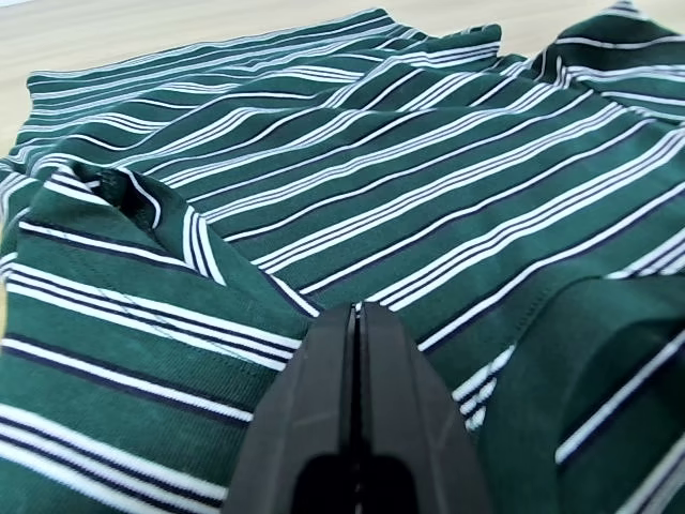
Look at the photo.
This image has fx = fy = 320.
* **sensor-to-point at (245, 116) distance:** 18.1 centimeters
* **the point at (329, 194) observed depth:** 12.4 centimeters
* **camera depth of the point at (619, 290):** 7.6 centimeters
